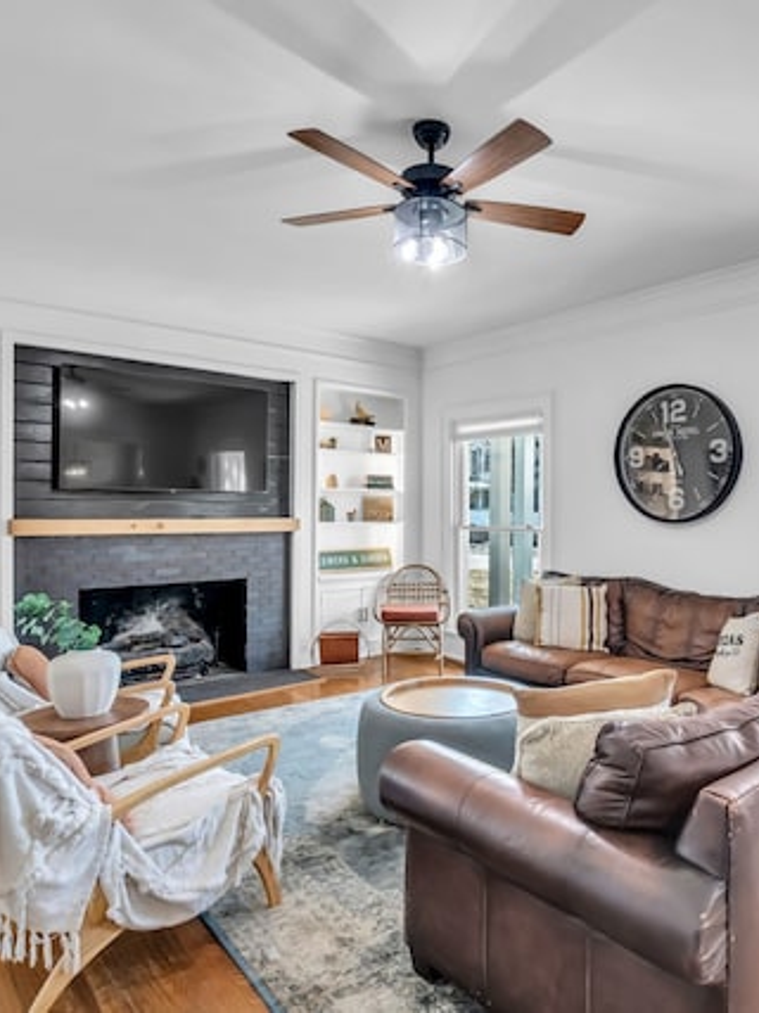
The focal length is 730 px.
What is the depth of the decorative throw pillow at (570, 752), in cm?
182.7
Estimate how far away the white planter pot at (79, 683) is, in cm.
270.1
